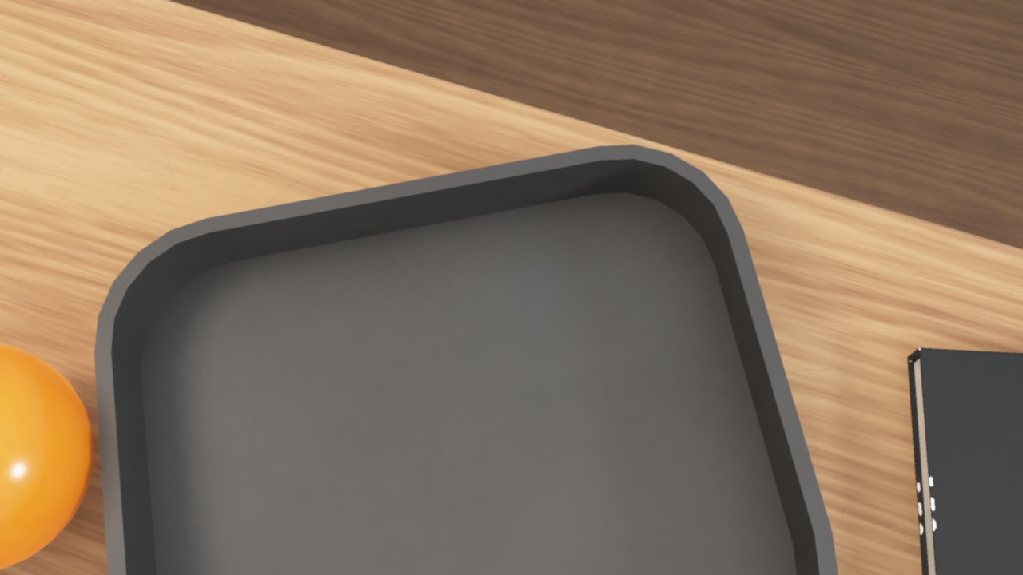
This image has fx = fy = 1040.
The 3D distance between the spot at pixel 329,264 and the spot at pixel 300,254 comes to 1.2 centimeters.
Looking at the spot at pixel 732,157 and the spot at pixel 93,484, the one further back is the spot at pixel 732,157.
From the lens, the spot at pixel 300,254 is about 40.2 centimeters away.
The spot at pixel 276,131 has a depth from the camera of 42.4 centimeters.
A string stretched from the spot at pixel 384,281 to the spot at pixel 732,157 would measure 108.3 centimeters.
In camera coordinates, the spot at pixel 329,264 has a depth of 40.1 centimeters.
